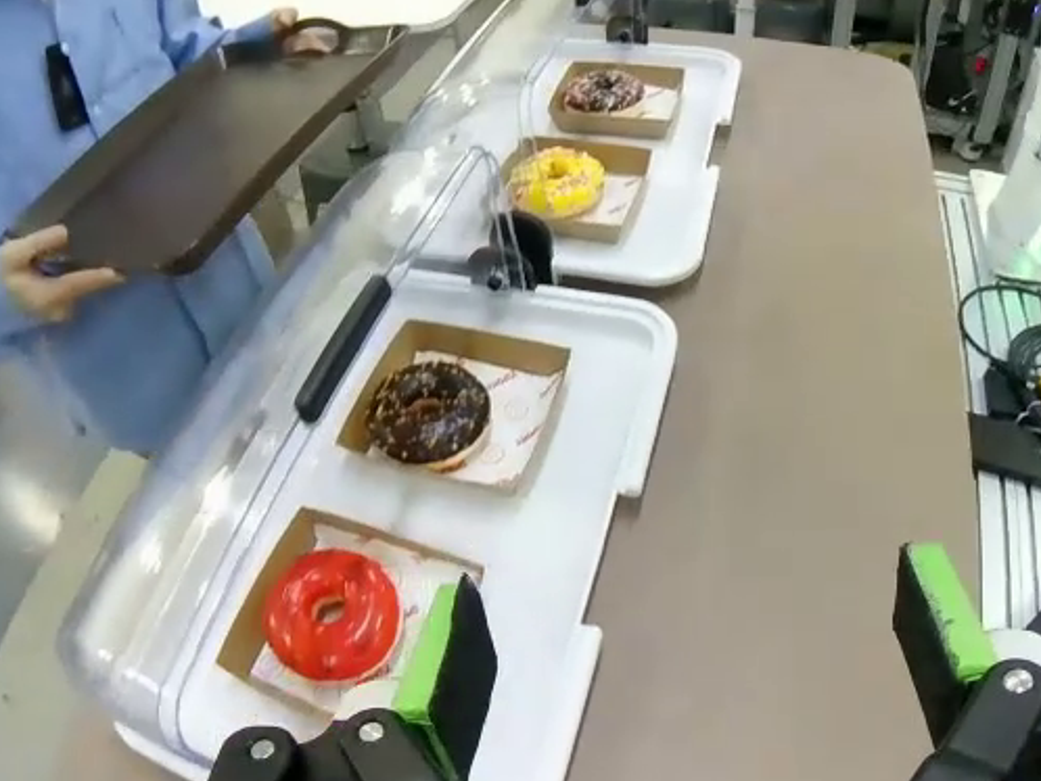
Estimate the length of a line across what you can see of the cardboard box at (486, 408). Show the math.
Physical size ≈ 14.5 cm
Edge pixels: (366, 381), (552, 424)
Size in pixels = √((552 − 366)² + (424 − 381)²) = 191 px
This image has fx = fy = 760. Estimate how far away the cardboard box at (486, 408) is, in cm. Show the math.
Depth = focal length × physical size / size in pixels = 760 × 14.5 / 191 = 57.7 cm
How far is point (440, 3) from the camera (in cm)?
113.0
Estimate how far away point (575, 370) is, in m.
0.588
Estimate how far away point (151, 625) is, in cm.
27.1
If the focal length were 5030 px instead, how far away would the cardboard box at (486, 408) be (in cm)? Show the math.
Depth = focal length × physical size / size in pixels = 5030 × 14.5 / 191 = 381.9 cm
